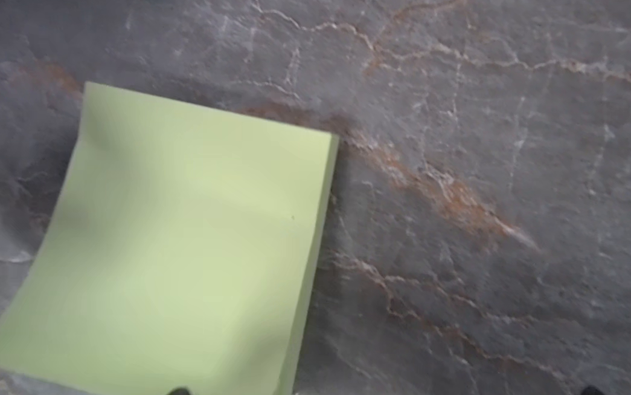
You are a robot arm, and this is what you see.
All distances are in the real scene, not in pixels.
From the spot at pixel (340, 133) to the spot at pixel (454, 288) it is 55 millimeters.
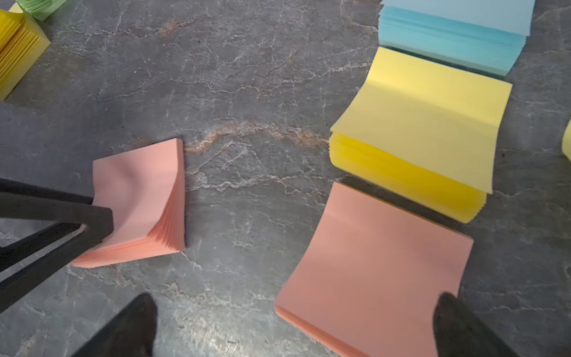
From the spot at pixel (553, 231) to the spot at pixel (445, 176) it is 67 millimeters.
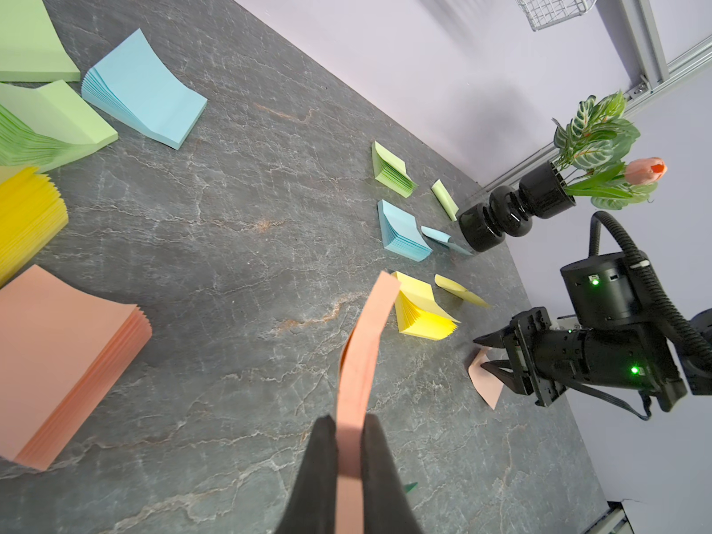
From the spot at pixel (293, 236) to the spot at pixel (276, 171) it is 81 millimeters.
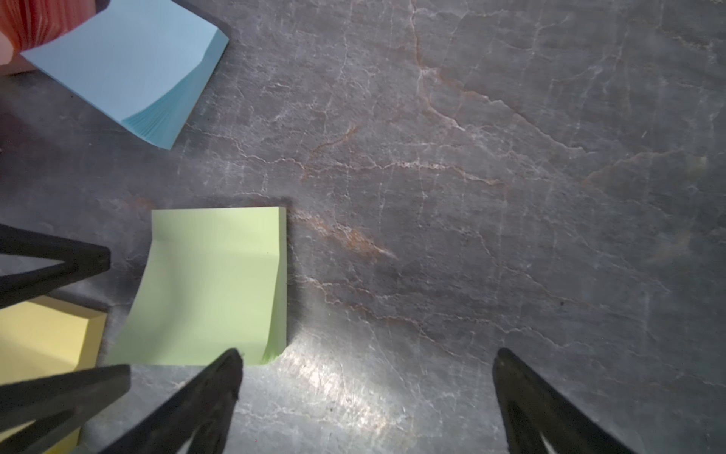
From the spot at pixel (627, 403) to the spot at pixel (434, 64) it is 195 millimeters.
